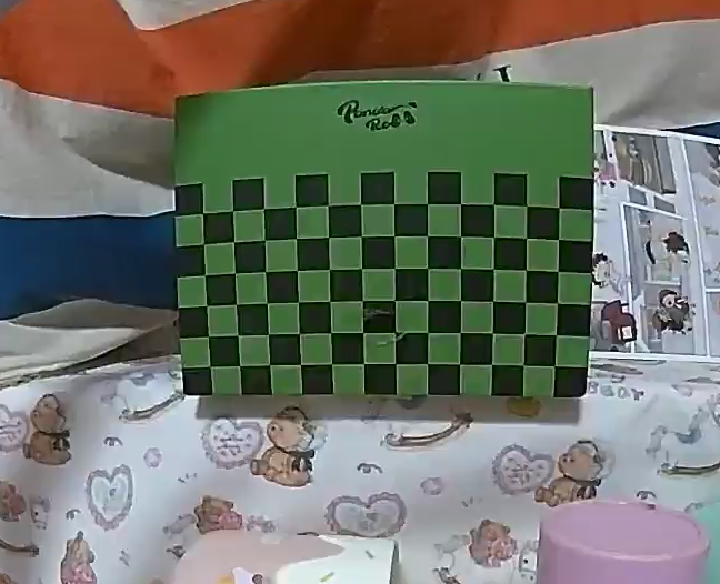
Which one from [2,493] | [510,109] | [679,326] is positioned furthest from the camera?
[679,326]

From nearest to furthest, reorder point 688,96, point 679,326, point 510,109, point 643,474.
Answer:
point 510,109 < point 643,474 < point 679,326 < point 688,96

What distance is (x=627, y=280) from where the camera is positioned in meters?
0.39

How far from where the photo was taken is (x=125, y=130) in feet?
1.18

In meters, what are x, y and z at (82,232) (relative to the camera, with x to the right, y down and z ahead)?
(-0.149, -0.039, 0.353)

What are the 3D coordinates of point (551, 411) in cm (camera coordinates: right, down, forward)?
(8.5, 5.1, 29.3)

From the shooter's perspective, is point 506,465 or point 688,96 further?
point 688,96

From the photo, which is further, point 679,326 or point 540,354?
point 679,326

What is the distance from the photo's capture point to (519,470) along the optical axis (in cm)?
29.6

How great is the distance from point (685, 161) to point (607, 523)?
0.952 ft

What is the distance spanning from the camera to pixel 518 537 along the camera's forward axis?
30.3 cm

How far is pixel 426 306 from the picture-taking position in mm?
280

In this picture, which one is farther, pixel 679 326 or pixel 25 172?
pixel 679 326

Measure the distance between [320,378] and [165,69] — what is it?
20.6cm

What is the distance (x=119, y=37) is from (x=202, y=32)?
0.05 metres

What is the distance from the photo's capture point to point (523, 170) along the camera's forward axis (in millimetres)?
272

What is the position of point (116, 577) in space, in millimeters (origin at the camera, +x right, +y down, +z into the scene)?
(-125, 137, 306)

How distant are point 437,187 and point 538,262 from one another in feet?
0.17

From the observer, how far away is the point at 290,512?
0.997 feet

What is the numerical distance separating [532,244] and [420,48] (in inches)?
7.23

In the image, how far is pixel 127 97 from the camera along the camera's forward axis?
357 mm

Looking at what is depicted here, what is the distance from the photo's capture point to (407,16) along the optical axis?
15.11 inches

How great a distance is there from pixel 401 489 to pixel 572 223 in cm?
13.9
